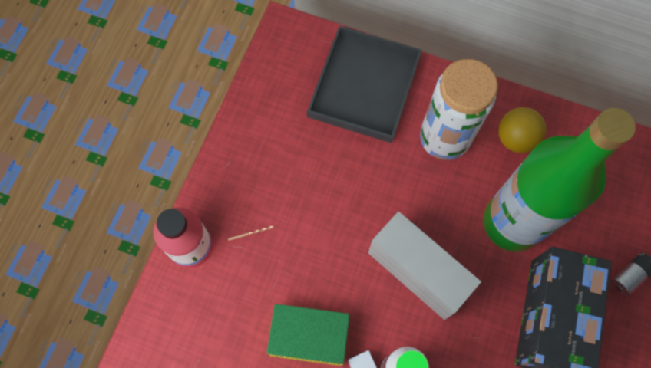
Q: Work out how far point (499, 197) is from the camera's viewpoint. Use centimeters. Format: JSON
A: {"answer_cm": 74.8}
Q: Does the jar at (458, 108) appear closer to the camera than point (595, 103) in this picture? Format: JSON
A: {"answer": true}
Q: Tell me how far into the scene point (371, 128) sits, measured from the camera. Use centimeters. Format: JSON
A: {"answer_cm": 85.5}
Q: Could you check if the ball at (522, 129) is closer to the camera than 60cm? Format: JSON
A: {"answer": false}
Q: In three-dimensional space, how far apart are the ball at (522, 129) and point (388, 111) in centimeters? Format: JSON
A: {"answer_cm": 16.9}
